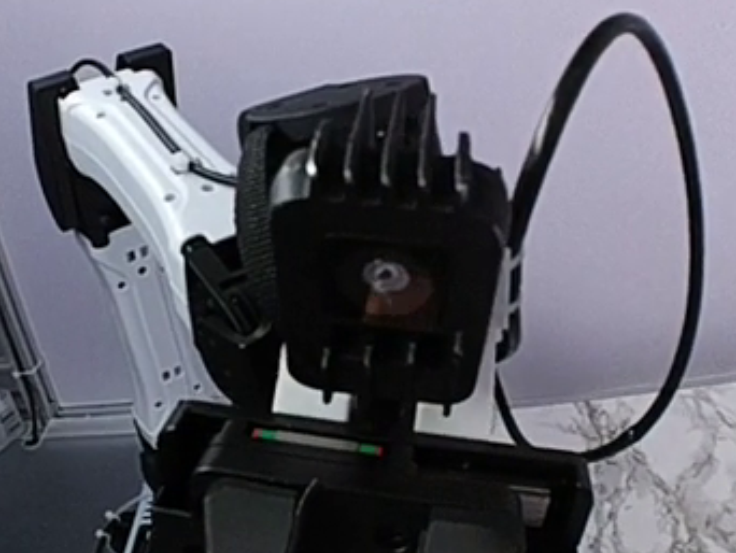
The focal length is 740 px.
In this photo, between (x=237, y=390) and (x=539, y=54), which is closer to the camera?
(x=237, y=390)

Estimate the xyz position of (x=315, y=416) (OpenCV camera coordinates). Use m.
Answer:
(-0.012, 0.033, 0.175)

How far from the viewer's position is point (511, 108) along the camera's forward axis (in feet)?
2.387

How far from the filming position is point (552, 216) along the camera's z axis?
77.0 cm

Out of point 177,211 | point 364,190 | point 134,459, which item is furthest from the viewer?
point 134,459

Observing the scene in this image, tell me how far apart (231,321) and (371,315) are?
0.183 meters

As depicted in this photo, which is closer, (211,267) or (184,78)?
(211,267)

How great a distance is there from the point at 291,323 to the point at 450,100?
0.627m

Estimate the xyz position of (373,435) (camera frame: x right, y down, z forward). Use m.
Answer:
(0.001, 0.037, 0.169)

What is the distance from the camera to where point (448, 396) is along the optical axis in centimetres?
13.7

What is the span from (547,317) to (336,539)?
695mm

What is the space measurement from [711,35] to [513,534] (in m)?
0.713

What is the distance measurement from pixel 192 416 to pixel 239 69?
1.910 feet

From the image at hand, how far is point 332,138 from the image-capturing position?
0.111 m

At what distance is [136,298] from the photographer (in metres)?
0.504

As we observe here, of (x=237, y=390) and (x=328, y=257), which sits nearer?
(x=328, y=257)

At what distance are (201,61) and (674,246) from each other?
1.793 feet

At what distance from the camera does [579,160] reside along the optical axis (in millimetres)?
747

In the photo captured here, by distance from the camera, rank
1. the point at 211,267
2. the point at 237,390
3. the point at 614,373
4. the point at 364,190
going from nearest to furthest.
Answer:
the point at 364,190
the point at 237,390
the point at 211,267
the point at 614,373

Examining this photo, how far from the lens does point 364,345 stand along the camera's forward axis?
0.433ft

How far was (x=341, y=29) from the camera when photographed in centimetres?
68.6

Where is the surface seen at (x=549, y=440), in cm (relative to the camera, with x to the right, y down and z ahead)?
(19.5, 17.1, 76.0)

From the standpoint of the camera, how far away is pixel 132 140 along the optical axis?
392mm
